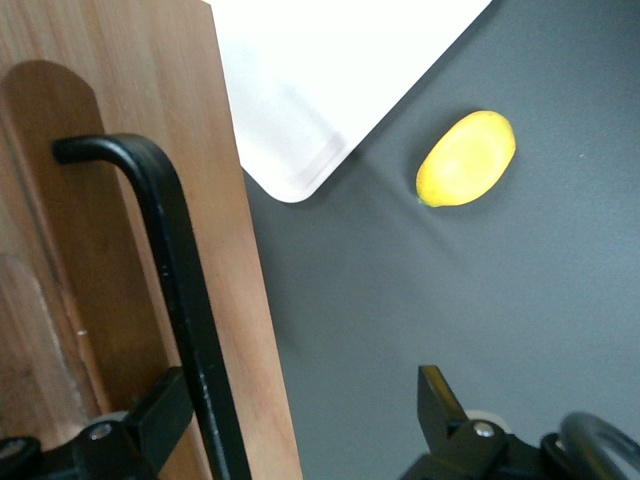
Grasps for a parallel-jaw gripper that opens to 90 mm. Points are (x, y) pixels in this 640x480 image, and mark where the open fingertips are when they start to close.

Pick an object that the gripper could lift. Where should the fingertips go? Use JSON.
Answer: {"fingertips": [[426, 134], [500, 189]]}

